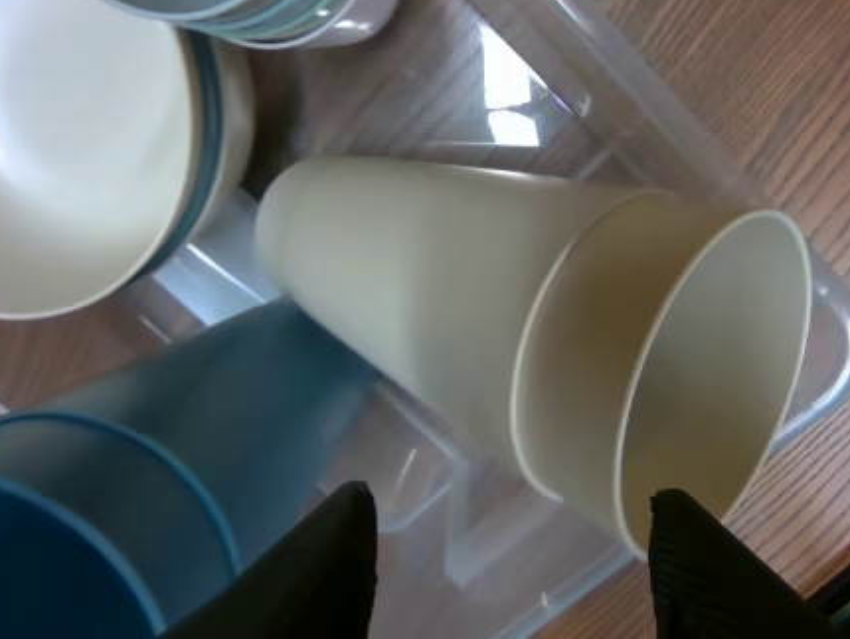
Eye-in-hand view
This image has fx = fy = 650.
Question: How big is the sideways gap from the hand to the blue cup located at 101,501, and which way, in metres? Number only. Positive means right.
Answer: -0.093

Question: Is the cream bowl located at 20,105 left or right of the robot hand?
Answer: left

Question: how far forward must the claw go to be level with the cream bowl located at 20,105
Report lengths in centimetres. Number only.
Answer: 22.3

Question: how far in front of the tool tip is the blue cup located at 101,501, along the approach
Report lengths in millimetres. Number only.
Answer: 36

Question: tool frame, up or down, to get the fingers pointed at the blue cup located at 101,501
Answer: down

